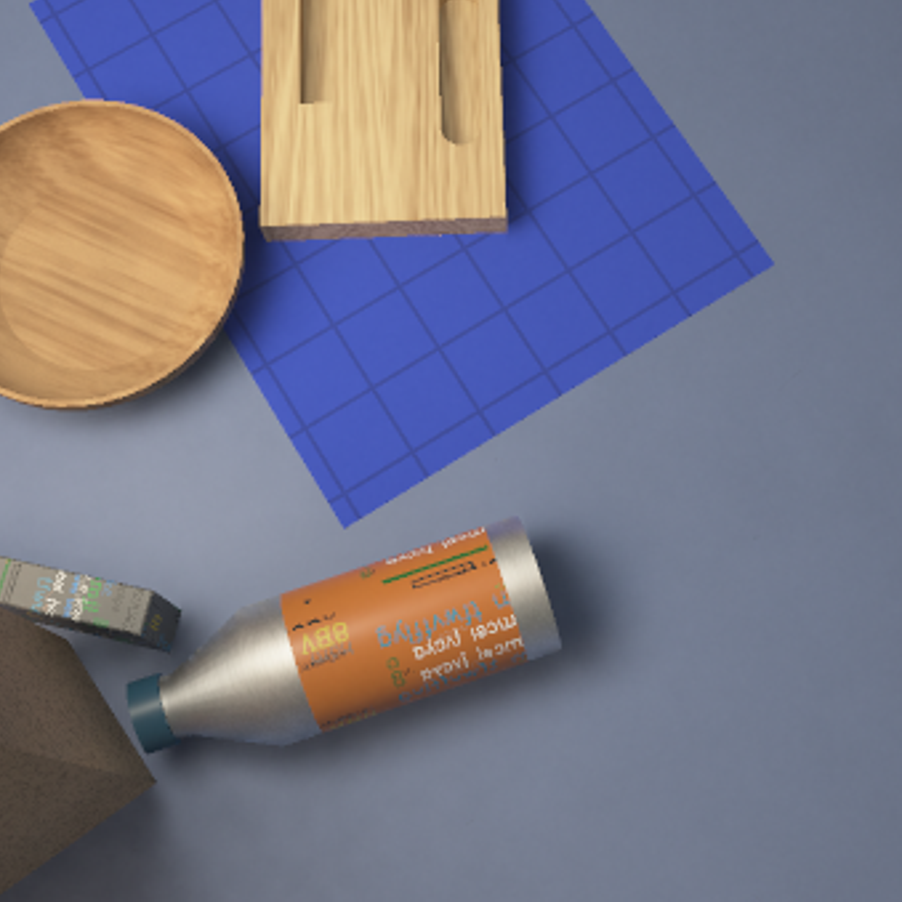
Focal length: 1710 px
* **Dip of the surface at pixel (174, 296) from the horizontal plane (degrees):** 0
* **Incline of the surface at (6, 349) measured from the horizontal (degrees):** 32
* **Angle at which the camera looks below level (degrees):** 76
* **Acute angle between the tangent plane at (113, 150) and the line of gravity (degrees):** 50
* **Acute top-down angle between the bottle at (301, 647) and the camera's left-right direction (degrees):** 18
